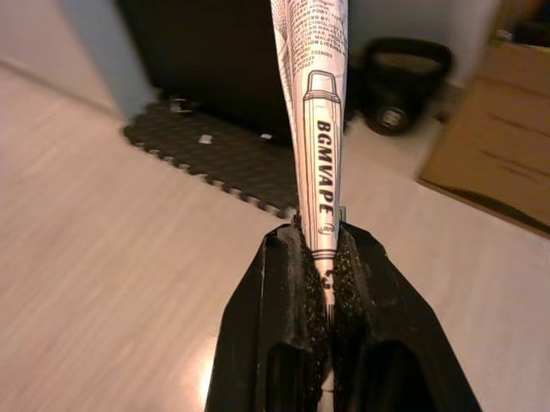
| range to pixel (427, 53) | 848mm |
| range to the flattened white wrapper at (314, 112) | 93mm |
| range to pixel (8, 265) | 884mm |
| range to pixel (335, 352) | 69mm |
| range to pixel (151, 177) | 959mm |
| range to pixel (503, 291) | 782mm |
